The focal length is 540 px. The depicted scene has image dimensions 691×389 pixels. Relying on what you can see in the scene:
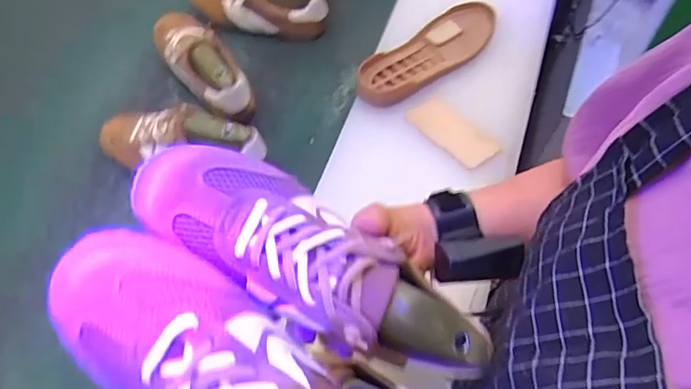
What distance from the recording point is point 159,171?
319 mm

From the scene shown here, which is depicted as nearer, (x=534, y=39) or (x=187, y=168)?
(x=187, y=168)

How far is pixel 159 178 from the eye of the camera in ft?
1.04

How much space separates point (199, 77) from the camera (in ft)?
2.69

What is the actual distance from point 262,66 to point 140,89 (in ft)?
0.75

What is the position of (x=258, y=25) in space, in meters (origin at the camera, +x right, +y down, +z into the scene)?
(-0.151, -0.293, 0.929)

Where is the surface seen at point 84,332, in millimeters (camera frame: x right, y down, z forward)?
(-132, 70, 272)

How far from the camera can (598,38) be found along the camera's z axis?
954mm

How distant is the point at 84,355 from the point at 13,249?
58.6 centimetres

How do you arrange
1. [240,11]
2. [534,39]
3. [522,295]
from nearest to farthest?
[522,295] → [240,11] → [534,39]

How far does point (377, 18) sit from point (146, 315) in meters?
0.82

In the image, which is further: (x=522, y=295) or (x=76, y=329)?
(x=522, y=295)

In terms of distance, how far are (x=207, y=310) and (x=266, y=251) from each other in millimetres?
54

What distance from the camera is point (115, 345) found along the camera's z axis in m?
0.27

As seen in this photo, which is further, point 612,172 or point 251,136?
point 251,136

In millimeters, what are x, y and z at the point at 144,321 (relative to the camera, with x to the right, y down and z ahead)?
(-102, 64, 271)

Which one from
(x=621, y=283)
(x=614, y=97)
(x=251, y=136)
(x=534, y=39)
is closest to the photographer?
(x=621, y=283)

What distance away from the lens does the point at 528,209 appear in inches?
17.31

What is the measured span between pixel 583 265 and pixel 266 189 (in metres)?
0.19

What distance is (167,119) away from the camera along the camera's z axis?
0.78 meters

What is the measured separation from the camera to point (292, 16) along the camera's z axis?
902mm

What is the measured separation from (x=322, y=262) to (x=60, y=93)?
0.83 meters

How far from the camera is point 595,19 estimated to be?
0.96 metres
